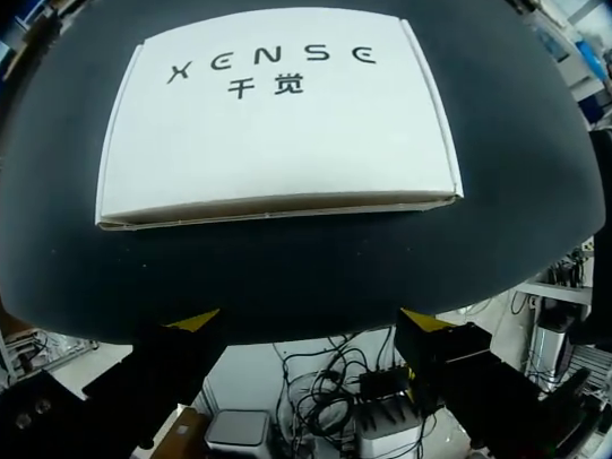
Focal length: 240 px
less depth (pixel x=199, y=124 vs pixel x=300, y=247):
pixel x=199, y=124
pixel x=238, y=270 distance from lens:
137 mm
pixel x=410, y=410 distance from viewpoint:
628 mm
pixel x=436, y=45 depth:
157 mm
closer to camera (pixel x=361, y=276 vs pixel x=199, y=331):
pixel x=199, y=331
